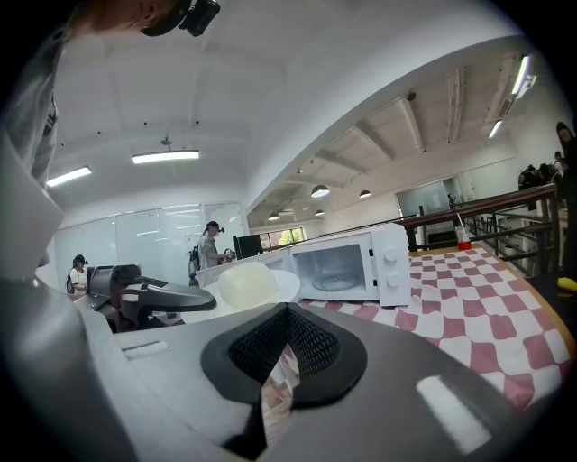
Along the camera's viewing axis, the surface at <336, 141> is 3.33 metres out.
From where the picture was taken, the surface at <170, 201> is about 2.53 metres away.
The surface at <243, 190> has a depth from the camera of 3.54 metres.
